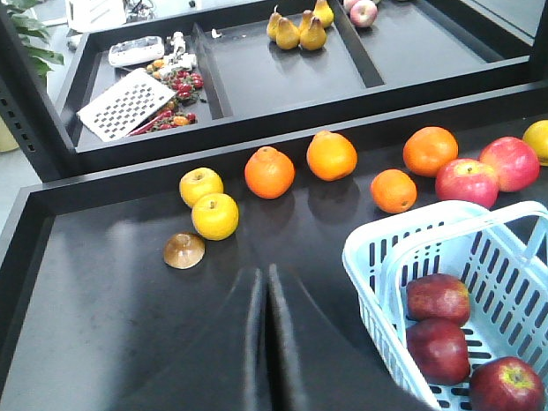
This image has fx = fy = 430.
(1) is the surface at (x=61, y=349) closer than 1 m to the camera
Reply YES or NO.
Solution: YES
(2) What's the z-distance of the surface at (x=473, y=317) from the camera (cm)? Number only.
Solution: 61
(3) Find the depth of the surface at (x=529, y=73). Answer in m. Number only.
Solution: 0.94
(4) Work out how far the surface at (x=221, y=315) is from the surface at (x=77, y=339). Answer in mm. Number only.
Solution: 655
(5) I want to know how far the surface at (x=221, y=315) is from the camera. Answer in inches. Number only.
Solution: 4
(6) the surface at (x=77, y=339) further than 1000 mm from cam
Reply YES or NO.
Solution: NO
